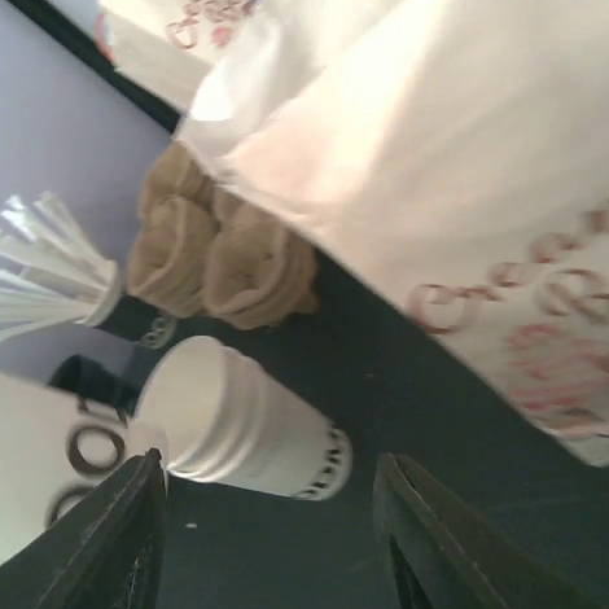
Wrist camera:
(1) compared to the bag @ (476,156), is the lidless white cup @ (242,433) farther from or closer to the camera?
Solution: farther
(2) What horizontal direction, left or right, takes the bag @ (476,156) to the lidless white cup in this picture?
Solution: left
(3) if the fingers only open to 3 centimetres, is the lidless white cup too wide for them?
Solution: yes
